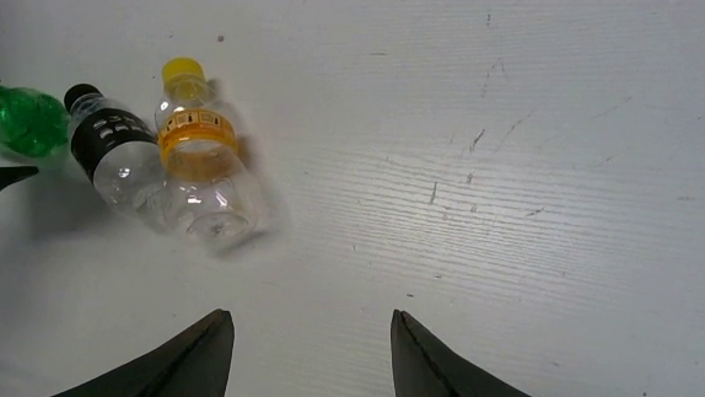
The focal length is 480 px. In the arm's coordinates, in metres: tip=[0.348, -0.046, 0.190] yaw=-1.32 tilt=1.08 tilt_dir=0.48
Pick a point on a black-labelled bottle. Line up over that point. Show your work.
Black-labelled bottle: at (114, 146)
Going straight down, the gripper lands at: (428, 330)
Gap right in the picture ~ -0.216 m
Gap up in the picture ~ 0.133 m
Picture right, in the arm's axes = (cos(yaw), sin(yaw)) = (cos(-1.32), sin(-1.32)) = (0.248, -0.969)
Picture up, in the arm's axes = (-sin(yaw), cos(yaw)) = (0.969, 0.248)
Move = gap right * picture right + gap up * picture up = -0.216 * (0.248, -0.969) + 0.133 * (0.969, 0.248) = (0.075, 0.242) m
Target = tip + move = (0.348, -0.046) + (0.075, 0.242) = (0.423, 0.196) m
Distance to move = sqrt(0.075**2 + 0.242**2) = 0.253 m
Lined up before moving (within 0.02 m)? 0.253 >= 0.02, so no
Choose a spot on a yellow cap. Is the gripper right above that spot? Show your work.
Yellow cap: at (177, 66)
Going straight down, the gripper lands at: (428, 330)
Gap right in the picture ~ -0.180 m
Gap up in the picture ~ 0.199 m
Picture right, in the arm's axes = (cos(yaw), sin(yaw)) = (cos(-1.32), sin(-1.32)) = (0.248, -0.969)
Picture up, in the arm's axes = (-sin(yaw), cos(yaw)) = (0.969, 0.248)
Move = gap right * picture right + gap up * picture up = -0.180 * (0.248, -0.969) + 0.199 * (0.969, 0.248) = (0.148, 0.224) m
Target = tip + move = (0.348, -0.046) + (0.148, 0.224) = (0.496, 0.178) m
Distance to move = sqrt(0.148**2 + 0.224**2) = 0.268 m
Lined up (within 0.02 m)? 0.268 >= 0.02, so no
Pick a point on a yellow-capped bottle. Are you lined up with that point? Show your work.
Yellow-capped bottle: at (210, 198)
Going straight down, the gripper lands at: (428, 330)
Gap right in the picture ~ -0.153 m
Gap up in the picture ~ 0.096 m
Picture right, in the arm's axes = (cos(yaw), sin(yaw)) = (cos(-1.32), sin(-1.32)) = (0.248, -0.969)
Picture up, in the arm's axes = (-sin(yaw), cos(yaw)) = (0.969, 0.248)
Move = gap right * picture right + gap up * picture up = -0.153 * (0.248, -0.969) + 0.096 * (0.969, 0.248) = (0.055, 0.172) m
Target = tip + move = (0.348, -0.046) + (0.055, 0.172) = (0.403, 0.126) m
Distance to move = sqrt(0.055**2 + 0.172**2) = 0.181 m
Lined up (within 0.02 m)? 0.181 >= 0.02, so no
